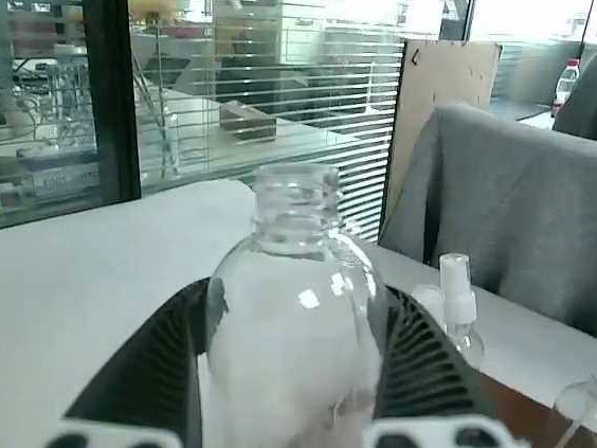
- I want to know how far the spot at pixel (x=116, y=138) is from the spot at pixel (x=122, y=211). [centimeters] Answer in a sentence.
- The Euclidean distance from the spot at pixel (x=116, y=138) to the spot at pixel (x=122, y=211) measures 20.1 centimeters.
- distance the spot at pixel (x=25, y=155) and the spot at pixel (x=85, y=83)
[centimeters] Answer in a sentence.
- The Euclidean distance from the spot at pixel (x=25, y=155) to the spot at pixel (x=85, y=83) measures 14.1 centimeters.
- Please tell me the depth of the spot at pixel (x=116, y=138) as seen from the camera. [centimeters] Tell me briefly.
- The depth of the spot at pixel (x=116, y=138) is 78.6 centimeters.
- what's the real distance the spot at pixel (x=544, y=425) to the spot at pixel (x=36, y=249)
[centimeters] Answer in a sentence.
- The actual distance between the spot at pixel (x=544, y=425) and the spot at pixel (x=36, y=249) is close to 51.8 centimeters.
- camera to the spot at pixel (x=25, y=155) distance pls
[centimeters] Answer in a sentence.
- Seen from the camera, the spot at pixel (x=25, y=155) lies at a depth of 72.3 centimeters.
